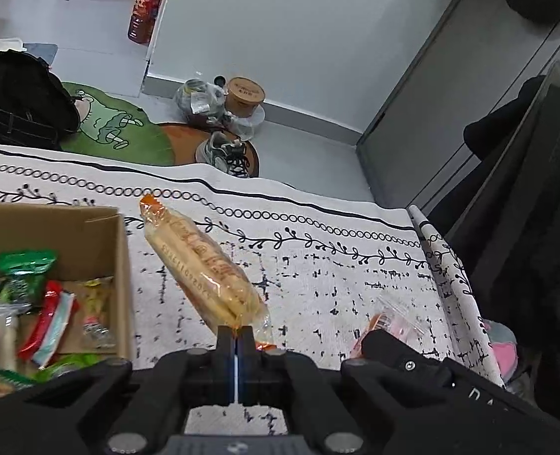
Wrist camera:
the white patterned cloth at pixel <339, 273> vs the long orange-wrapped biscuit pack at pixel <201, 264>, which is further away That's the white patterned cloth.
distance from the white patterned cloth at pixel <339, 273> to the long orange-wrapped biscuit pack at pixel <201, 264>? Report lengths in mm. About 258 millimetres.
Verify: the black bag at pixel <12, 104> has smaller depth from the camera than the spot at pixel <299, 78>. yes
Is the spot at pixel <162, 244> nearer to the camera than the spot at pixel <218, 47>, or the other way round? the spot at pixel <162, 244>
